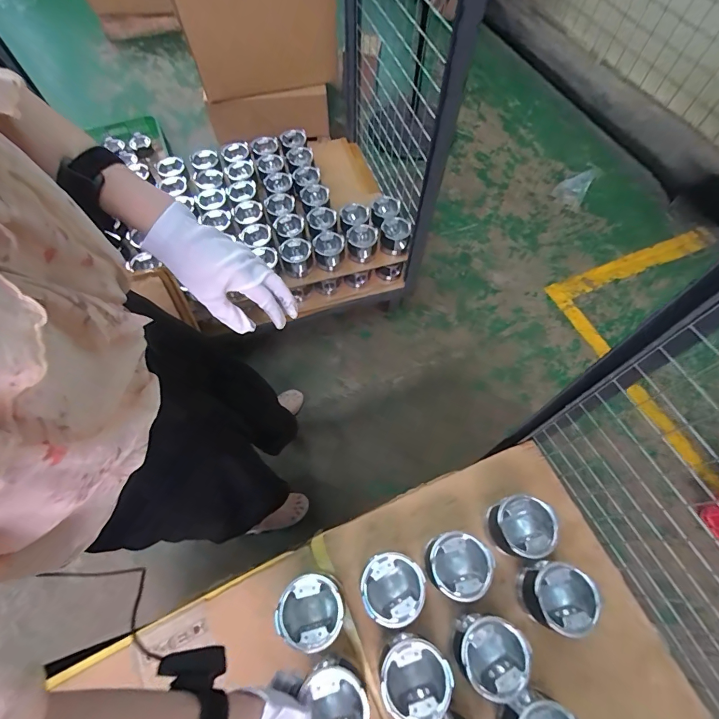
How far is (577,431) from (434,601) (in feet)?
1.30

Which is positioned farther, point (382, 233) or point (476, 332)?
point (476, 332)

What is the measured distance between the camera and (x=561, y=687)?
628 mm

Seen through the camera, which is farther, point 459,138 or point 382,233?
point 459,138

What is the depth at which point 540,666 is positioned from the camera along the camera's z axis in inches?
25.30

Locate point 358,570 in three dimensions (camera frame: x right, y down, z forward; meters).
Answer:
(-0.001, 0.376, 0.679)

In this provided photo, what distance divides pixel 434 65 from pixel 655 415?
0.86 metres

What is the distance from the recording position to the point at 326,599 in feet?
2.07

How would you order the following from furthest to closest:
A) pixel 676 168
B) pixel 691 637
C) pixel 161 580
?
pixel 676 168, pixel 161 580, pixel 691 637

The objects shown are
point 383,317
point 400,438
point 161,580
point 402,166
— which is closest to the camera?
point 161,580

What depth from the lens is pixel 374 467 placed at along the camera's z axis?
4.424ft

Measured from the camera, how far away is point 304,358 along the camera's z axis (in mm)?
1488

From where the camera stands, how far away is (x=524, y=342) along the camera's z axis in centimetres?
150.0

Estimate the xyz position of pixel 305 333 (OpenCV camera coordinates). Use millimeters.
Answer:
(-216, -104, 1534)

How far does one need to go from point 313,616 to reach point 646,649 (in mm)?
562

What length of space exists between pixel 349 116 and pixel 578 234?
1.16 m

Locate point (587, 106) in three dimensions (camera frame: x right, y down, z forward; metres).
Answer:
(1.323, -1.468, 2.212)

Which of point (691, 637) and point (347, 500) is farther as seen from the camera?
point (347, 500)

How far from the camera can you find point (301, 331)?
1.53 metres

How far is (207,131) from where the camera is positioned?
6.858 ft

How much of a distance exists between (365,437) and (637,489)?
0.91 m

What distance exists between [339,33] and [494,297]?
1.43 meters

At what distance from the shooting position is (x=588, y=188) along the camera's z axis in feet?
6.16
